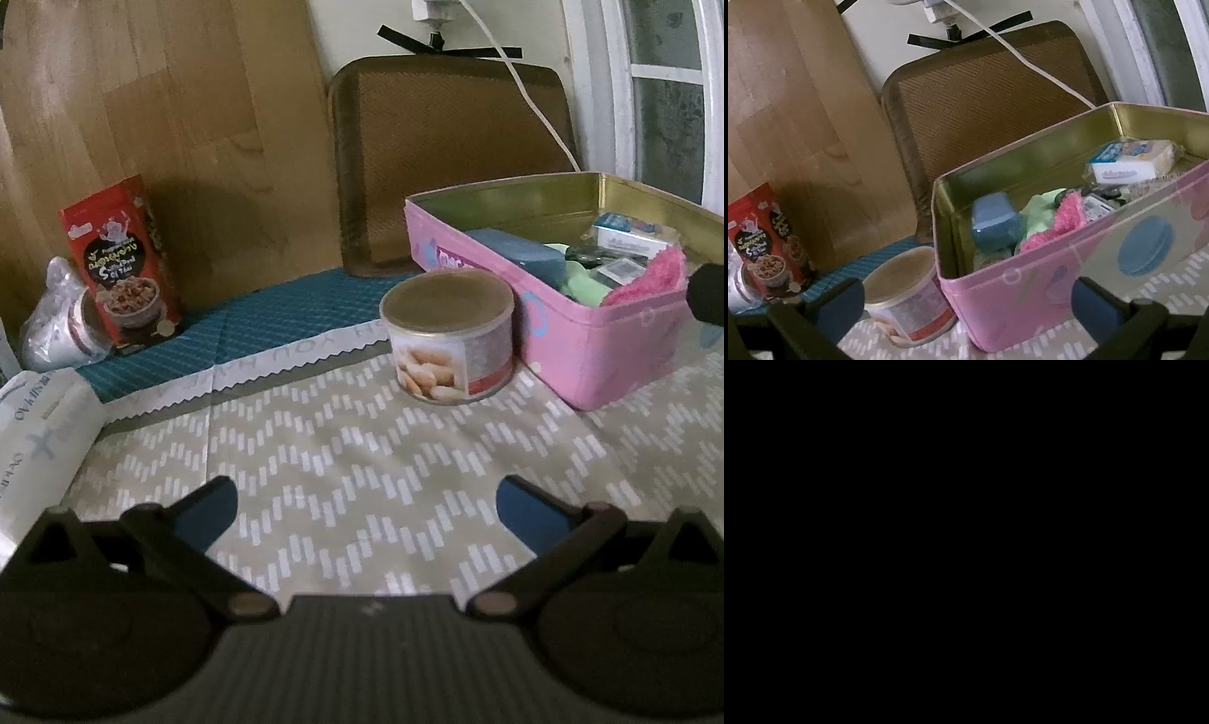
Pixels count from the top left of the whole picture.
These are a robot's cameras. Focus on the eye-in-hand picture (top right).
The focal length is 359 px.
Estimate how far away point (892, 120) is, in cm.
56.9
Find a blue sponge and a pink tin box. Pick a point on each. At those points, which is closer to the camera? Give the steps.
Blue sponge: pixel (994, 222), depth ≈ 34.1 cm
Pink tin box: pixel (1096, 268), depth ≈ 23.1 cm
Compare the depths: 23.1 < 34.1
Answer: pink tin box
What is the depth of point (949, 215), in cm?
48.8
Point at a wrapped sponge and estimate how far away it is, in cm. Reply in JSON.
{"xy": [1132, 167], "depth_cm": 36.6}
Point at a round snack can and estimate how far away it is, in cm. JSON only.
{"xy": [909, 303], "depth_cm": 27.3}
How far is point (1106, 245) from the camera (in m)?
0.227
